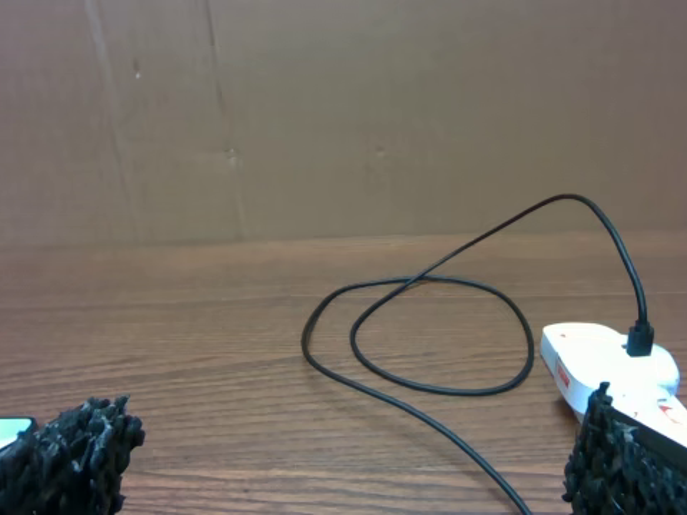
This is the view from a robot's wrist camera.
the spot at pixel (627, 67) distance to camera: 0.54 metres.
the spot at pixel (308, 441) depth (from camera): 0.32 metres.
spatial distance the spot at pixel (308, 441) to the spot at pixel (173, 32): 0.48 metres.
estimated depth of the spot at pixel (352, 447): 0.32 metres.
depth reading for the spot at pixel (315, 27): 0.54 metres.
